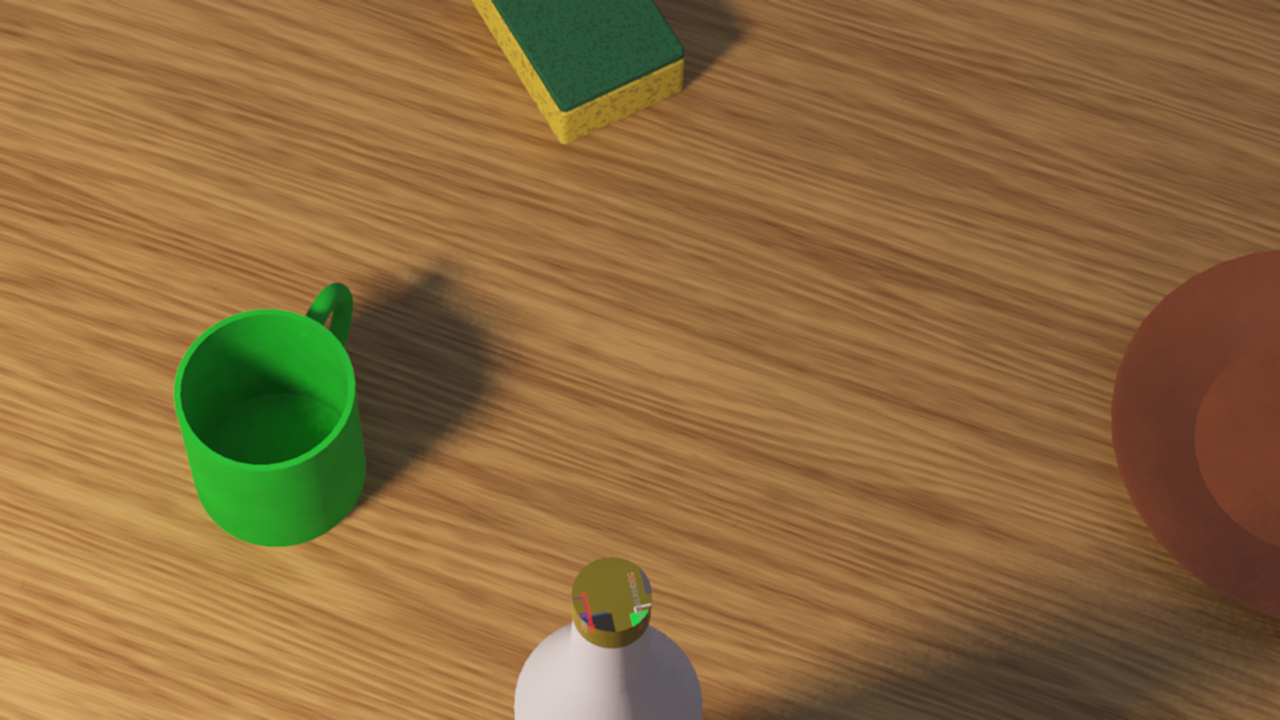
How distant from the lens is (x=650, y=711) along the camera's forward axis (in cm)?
124.6

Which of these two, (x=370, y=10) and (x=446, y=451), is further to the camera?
(x=370, y=10)

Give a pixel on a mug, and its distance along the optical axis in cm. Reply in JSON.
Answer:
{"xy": [274, 416], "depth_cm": 154.0}

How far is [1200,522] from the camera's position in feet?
4.978

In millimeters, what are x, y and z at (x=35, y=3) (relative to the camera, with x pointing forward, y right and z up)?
(1648, -313, 185)

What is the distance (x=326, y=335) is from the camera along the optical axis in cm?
146.7

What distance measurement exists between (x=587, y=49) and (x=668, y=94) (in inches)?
2.11

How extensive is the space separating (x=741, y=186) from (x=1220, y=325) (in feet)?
0.815

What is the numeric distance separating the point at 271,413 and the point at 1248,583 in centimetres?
47.4

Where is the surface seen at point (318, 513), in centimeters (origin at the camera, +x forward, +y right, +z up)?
(149.4, -15.1, -7.2)

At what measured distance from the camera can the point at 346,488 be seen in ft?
4.917

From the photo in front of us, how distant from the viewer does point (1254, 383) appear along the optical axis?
1558 mm

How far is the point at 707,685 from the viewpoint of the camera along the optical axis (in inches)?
58.52

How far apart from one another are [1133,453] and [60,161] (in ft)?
1.821

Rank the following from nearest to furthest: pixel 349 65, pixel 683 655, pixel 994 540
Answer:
pixel 683 655, pixel 994 540, pixel 349 65

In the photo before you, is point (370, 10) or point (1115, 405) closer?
point (1115, 405)

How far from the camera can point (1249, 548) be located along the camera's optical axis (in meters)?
1.515

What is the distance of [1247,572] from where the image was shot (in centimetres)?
150.3
